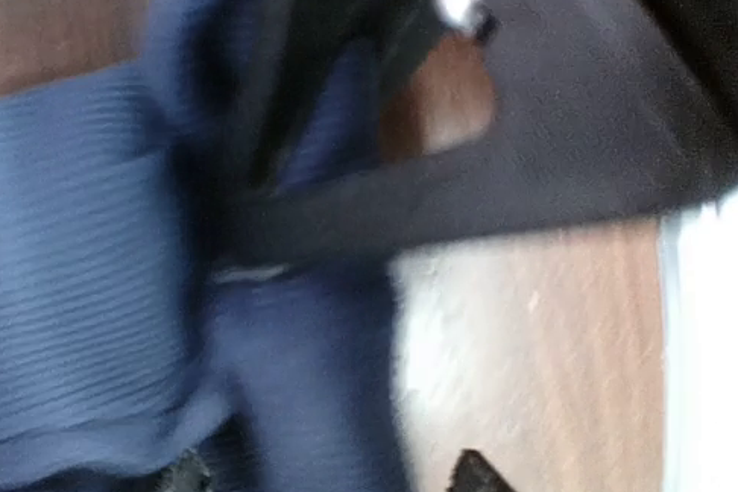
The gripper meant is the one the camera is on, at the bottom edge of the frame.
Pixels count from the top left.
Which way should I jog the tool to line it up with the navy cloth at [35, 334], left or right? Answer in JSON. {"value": "left"}
